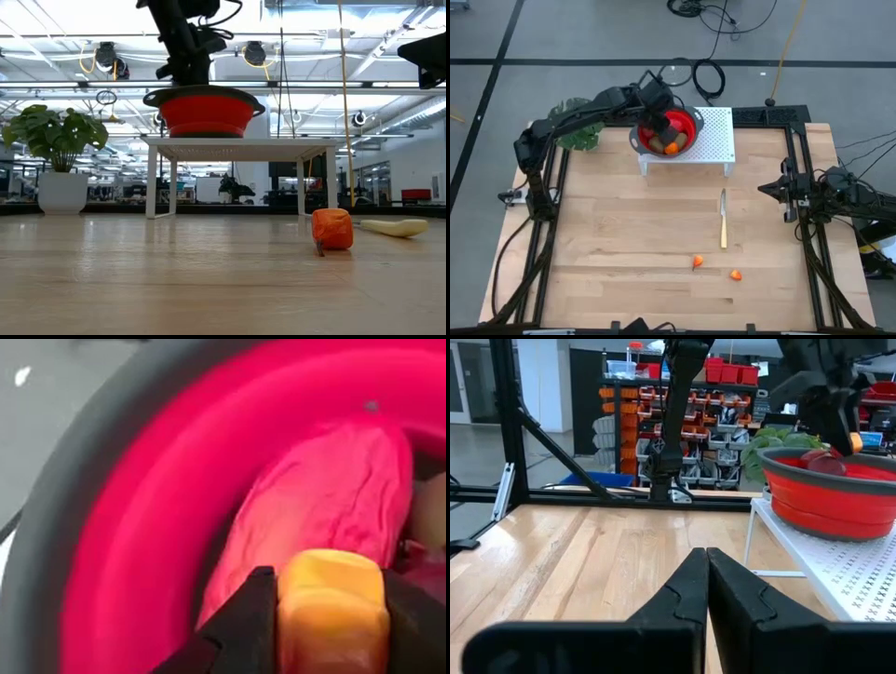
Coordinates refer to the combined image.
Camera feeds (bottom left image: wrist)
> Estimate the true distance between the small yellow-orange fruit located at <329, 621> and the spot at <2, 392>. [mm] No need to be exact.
1586
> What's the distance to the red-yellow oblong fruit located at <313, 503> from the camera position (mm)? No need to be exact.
149
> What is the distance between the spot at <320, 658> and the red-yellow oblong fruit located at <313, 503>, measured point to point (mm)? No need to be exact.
68
